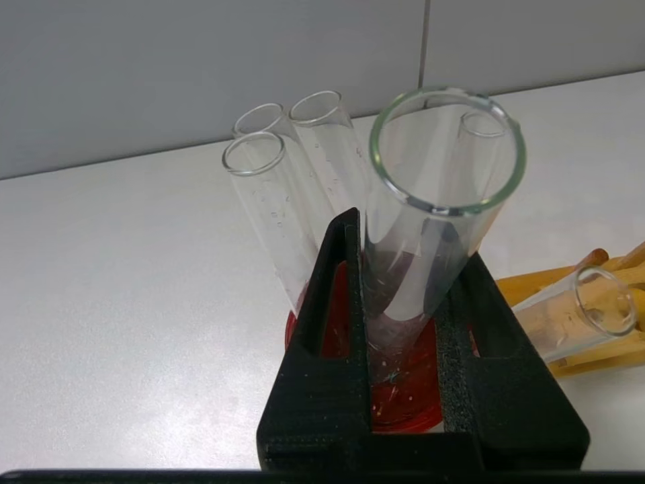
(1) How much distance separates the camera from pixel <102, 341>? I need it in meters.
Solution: 0.301 meters from the camera.
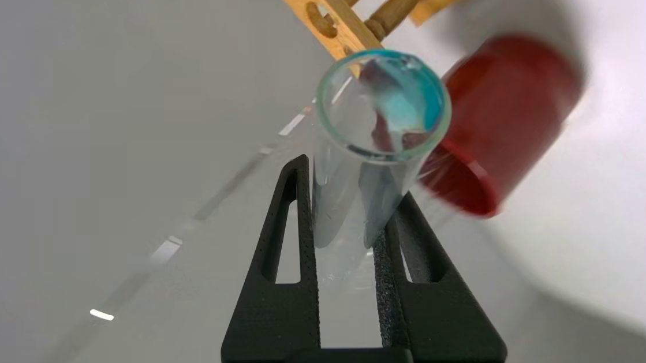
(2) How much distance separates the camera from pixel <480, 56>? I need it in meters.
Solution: 0.228 meters from the camera.
